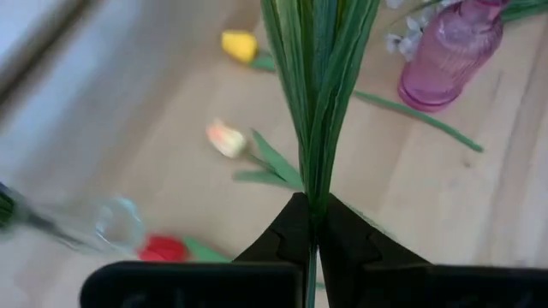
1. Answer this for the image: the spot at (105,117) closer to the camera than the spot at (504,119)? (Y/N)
N.
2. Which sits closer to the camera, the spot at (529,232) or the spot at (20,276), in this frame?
The spot at (529,232).
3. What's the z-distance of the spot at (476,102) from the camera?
311 millimeters.
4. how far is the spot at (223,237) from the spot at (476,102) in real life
320 millimeters.
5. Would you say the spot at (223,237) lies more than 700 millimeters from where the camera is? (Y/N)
N.
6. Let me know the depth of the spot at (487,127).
300 millimeters.
